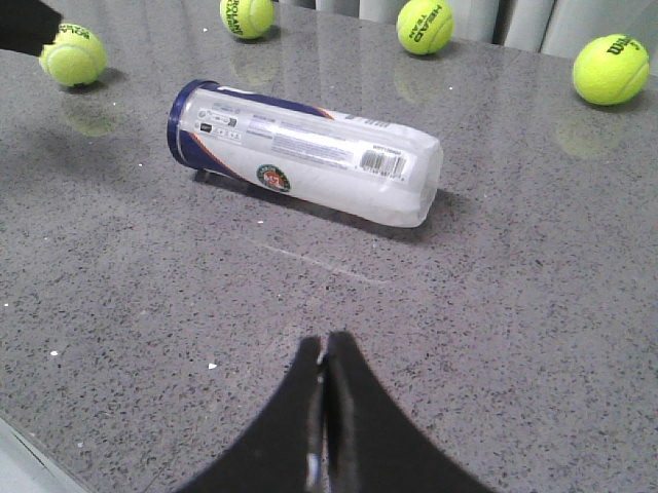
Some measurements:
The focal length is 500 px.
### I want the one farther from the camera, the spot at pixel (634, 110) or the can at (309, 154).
That's the spot at pixel (634, 110).

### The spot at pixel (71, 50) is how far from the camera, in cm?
Estimated at 55.1 centimeters.

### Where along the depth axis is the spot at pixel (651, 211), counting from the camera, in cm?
It's 40.2 centimeters away.

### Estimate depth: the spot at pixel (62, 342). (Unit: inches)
Somewhere near 12.8 inches.

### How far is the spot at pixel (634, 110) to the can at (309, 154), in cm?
The distance is about 35.8 centimeters.

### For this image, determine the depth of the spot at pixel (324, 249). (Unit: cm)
Estimated at 38.1 centimeters.

